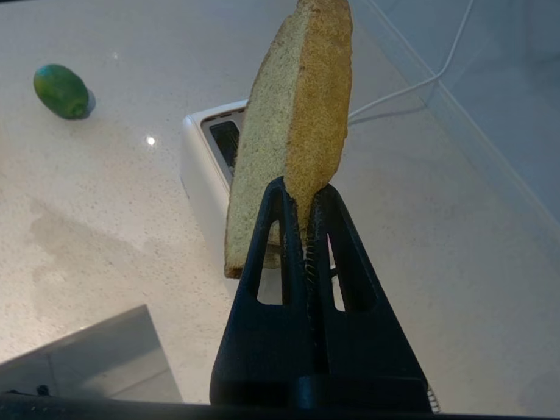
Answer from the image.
Tell me if the spot at (141,382) is nearer to the camera than 20 centimetres. Write 1 for yes and 0 for no. 0
What distance separates the green-tinted bread at (296,110) from the camera? 10.2 centimetres
Distance from the spot at (141,382) to the green-tinted bread at (296,110)? 46.4 centimetres
If you measured from the camera, would the spot at (497,205) or the spot at (53,189) be closer? the spot at (53,189)
What's the distance from my viewpoint to the spot at (134,390)? 45.8 centimetres
